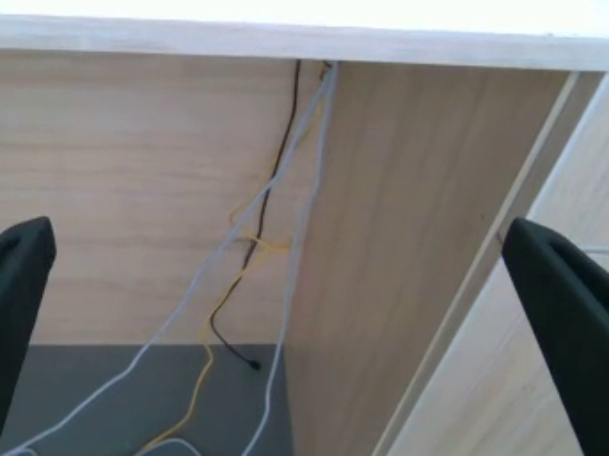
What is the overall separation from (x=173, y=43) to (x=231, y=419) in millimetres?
972

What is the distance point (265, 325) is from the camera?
1214mm

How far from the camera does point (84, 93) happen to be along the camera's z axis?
0.812 metres

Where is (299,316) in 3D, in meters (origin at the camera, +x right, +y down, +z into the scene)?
(-0.015, 0.166, 1.090)

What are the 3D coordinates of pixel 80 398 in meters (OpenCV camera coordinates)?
(-0.448, 0.341, 1.114)

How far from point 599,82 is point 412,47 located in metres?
0.113

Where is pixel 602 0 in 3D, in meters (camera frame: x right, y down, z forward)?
(0.159, -0.122, 0.343)

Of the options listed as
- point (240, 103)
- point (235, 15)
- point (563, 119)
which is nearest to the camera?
point (235, 15)

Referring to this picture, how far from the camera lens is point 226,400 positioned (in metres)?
1.163

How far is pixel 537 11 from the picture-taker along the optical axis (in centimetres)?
33.1

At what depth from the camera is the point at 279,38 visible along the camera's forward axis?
0.987 ft

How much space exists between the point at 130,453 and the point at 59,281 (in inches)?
13.98

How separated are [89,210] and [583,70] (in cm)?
80.7

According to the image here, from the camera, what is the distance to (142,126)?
2.823 feet

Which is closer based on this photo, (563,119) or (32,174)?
(563,119)

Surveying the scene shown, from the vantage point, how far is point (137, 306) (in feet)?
3.746

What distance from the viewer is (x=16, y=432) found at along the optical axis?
105.9 centimetres

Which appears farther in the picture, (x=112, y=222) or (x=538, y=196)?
(x=112, y=222)

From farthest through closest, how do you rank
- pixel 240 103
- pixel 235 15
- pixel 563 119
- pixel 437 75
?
1. pixel 240 103
2. pixel 437 75
3. pixel 563 119
4. pixel 235 15

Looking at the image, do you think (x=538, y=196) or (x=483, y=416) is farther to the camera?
(x=483, y=416)

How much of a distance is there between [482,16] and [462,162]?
16.7cm

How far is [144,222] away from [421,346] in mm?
600

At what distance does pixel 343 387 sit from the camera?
79.0 centimetres
